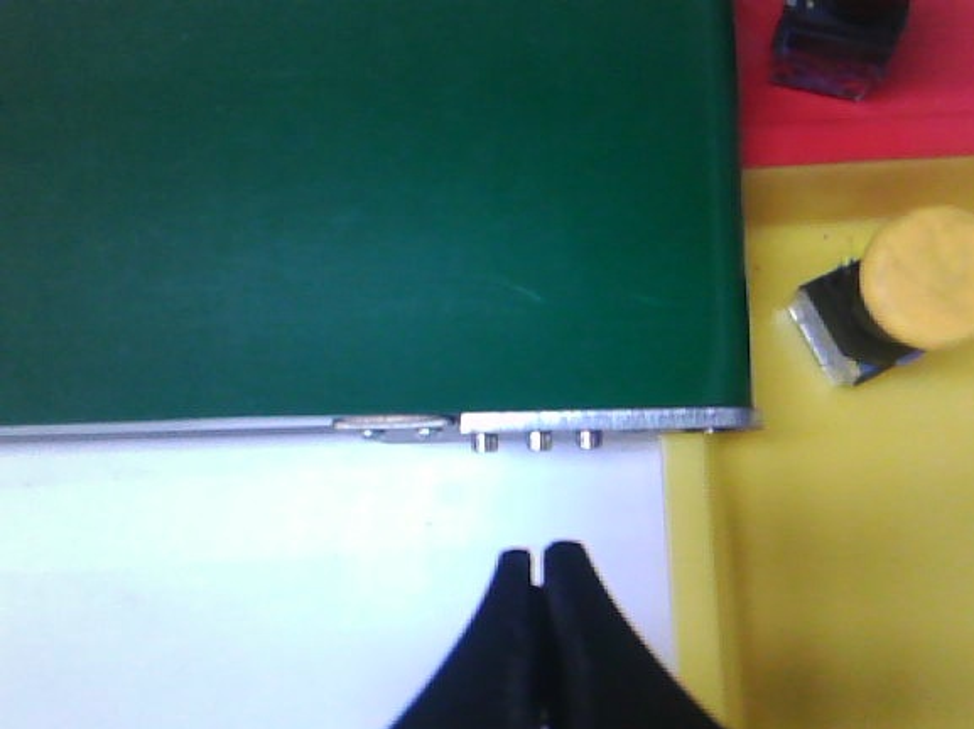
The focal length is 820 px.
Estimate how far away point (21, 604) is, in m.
0.295
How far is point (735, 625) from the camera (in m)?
0.281
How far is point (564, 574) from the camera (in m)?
0.102
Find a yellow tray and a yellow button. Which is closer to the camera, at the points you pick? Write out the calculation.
Yellow tray: pixel (875, 549), depth ~ 28.2 cm
Yellow button: pixel (936, 269), depth ~ 21.5 cm
Comparison: 21.5 < 28.2
Closer to the camera: yellow button
